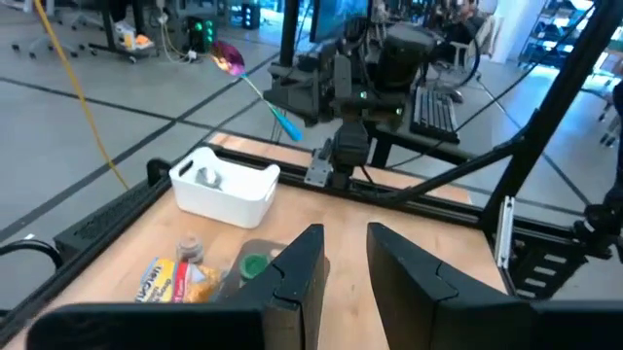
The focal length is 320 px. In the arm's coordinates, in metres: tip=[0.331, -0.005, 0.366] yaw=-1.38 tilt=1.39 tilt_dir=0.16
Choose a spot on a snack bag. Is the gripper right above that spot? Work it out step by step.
Snack bag: pixel (176, 282)
Going straight down, the gripper lands: below the picture
Offset right in the picture ≈ -0.156 m
Offset up in the picture ≈ 0.223 m
Picture right, in the arm's axes = (cos(yaw), sin(yaw)) = (cos(-1.38), sin(-1.38)) = (0.190, -0.982)
Picture up, in the arm's axes = (-sin(yaw), cos(yaw)) = (0.982, 0.190)
Move = offset right × picture right + offset up × picture up = -0.156 × (0.190, -0.982) + 0.223 × (0.982, 0.190) = (0.189, 0.196) m
Goal = tip + move = (0.331, -0.005) + (0.189, 0.196) = (0.520, 0.191) m
Distance to move = √(0.189² + 0.196²) = 0.272 m
Lined up (within 0.02 m)? 0.272 ≥ 0.02, so no
